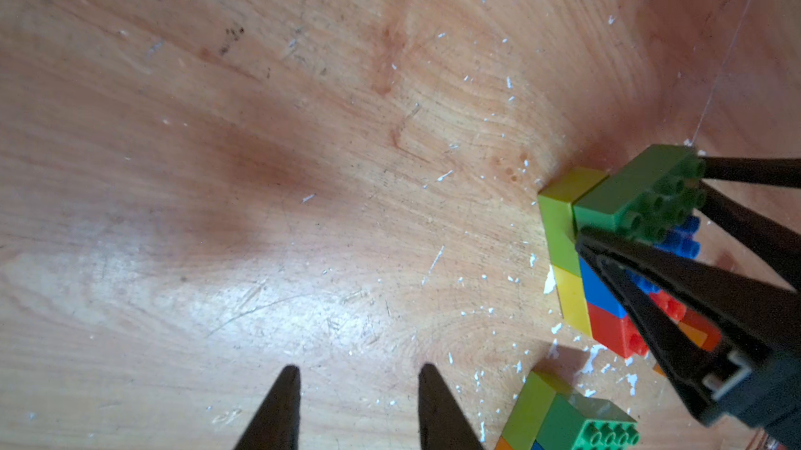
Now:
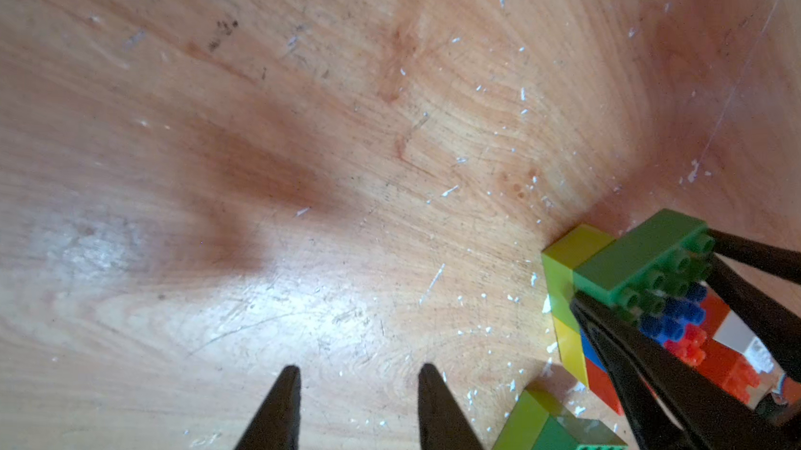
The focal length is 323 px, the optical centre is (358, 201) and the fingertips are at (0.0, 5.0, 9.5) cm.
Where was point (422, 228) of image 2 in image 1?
[420, 212]
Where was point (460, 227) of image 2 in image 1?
[456, 210]
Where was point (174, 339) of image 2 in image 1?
[195, 319]
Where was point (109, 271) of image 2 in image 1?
[137, 255]
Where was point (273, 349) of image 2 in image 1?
[286, 328]
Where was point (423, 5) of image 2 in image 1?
[409, 5]
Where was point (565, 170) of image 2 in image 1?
[556, 152]
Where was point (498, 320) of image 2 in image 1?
[500, 301]
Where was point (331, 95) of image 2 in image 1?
[329, 90]
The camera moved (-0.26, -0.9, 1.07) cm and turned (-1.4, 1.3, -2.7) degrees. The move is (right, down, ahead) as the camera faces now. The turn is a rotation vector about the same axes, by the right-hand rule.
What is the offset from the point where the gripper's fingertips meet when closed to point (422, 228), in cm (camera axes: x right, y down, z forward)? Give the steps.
In image 1: (420, 212)
Lens distortion: small
Corrected for the turn = (420, 212) rotated by (1.4, -1.3, 2.7) degrees = (412, 207)
Shift in y = 207 - 228 = -21 px
Pixels from centre = 207 - 201 = 6 px
Depth = (focal length * move down - pixels from centre * move ahead) / shift = (323 * (-0.9) - 6 * 1.07) / (-21) = (-290.7 - 6.42) / (-21) = -297.12 / (-21) = 14.1 cm
Right of the camera = (x - centre x) * depth / focal length = (422 - 358) * 14.1 / 323 = 2.8 cm
Down from the camera = (y - centre y) * depth / focal length = (228 - 201) * 14.1 / 323 = 1.2 cm
From the fingertips = (right, down, depth) - fingertips = (2.8, 1.2, 14.1) - (0.0, 5.0, 9.5) = (2.8, -3.8, 4.6) cm
Between the fingers? no
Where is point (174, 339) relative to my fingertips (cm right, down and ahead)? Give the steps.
In image 1: (195, 319)
Lens distortion: small
Corrected for the turn = (195, 319) rotated by (1.4, -1.3, 2.7) degrees = (182, 304)
Shift in y = 304 - 339 = -35 px
Pixels from centre = 304 - 201 = 103 px
Depth = (focal length * move down - pixels from centre * move ahead) / shift = (323 * (-0.9) - 103 * 1.07) / (-35) = (-290.7 - 110.21) / (-35) = -400.91 / (-35) = 11.5 cm
Right of the camera ~ -6.6 cm
Down from the camera ~ 4.6 cm
From the fingertips = (right, down, depth) - fingertips = (-6.6, 4.6, 11.5) - (0.0, 5.0, 9.5) = (-6.6, -0.4, 2.0) cm
Between the fingers? no
